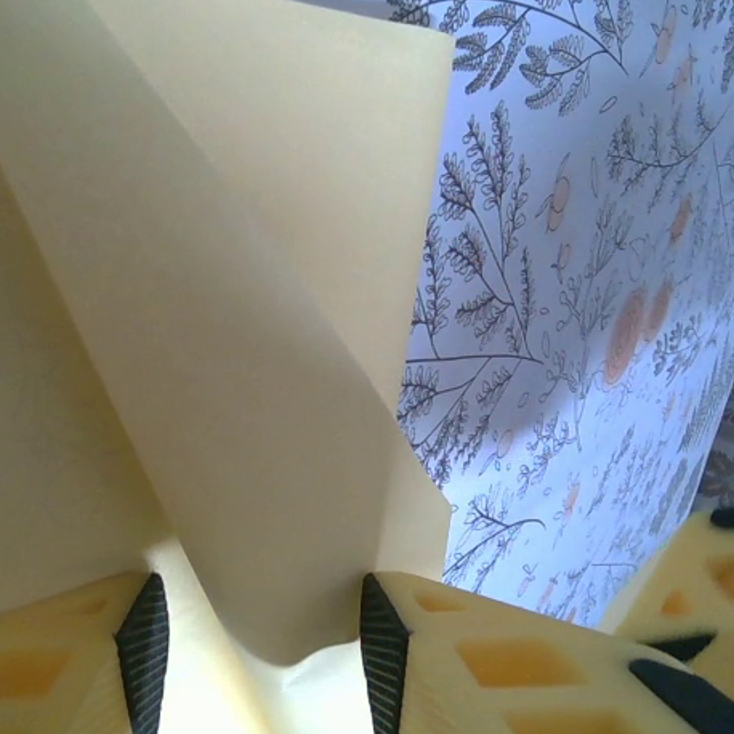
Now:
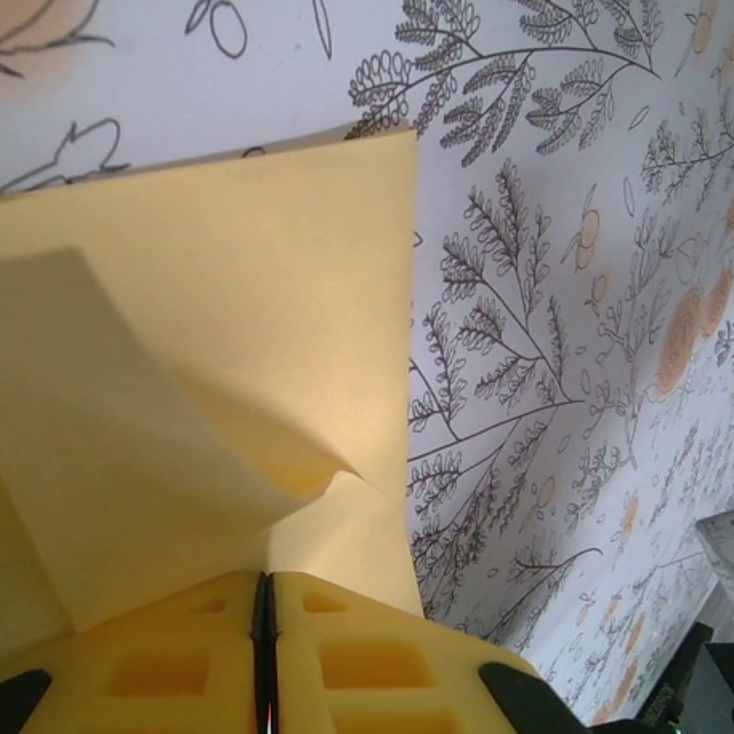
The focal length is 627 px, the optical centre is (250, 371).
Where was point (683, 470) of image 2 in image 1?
[619, 470]
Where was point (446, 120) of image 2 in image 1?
[457, 45]
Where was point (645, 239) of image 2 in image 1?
[604, 223]
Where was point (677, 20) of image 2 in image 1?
[644, 25]
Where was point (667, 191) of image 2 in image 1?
[625, 184]
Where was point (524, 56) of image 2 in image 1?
[523, 11]
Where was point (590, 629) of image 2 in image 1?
[529, 605]
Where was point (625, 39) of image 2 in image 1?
[603, 27]
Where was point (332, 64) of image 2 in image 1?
out of view
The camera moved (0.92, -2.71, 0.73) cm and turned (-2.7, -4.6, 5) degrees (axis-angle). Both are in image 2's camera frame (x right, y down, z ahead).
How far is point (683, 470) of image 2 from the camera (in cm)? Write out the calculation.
Match in image 1: (619, 470)
Lens distortion: small
Without the rotation = (619, 470) rotated by (2.7, 4.6, -5) degrees = (694, 408)
Disparity in y = 408 - 470 = -62 px
Pixels from centre = 408 - 371 = 37 px
Depth = (focal length × move down - pixels from centre × move ahead) / disparity = (627 × (-2.71) - 37 × 0.73) / (-62) = (-1699.17 - 27.01) / (-62) = -1726.18 / (-62) = 27.8 cm
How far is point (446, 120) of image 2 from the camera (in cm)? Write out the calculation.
Match in image 1: (457, 45)
Lens distortion: small
Without the rotation = (457, 45) rotated by (2.7, 4.6, -5) degrees = (488, -24)
Disparity in y = -24 - 120 = -144 px
Pixels from centre = -24 - 371 = -395 px
Depth = (focal length × move down - pixels from centre × move ahead) / disparity = (627 × (-2.71) - (-395) × 0.73) / (-144) = (-1699.17 - (-288.35)) / (-144) = -1410.82 / (-144) = 9.8 cm
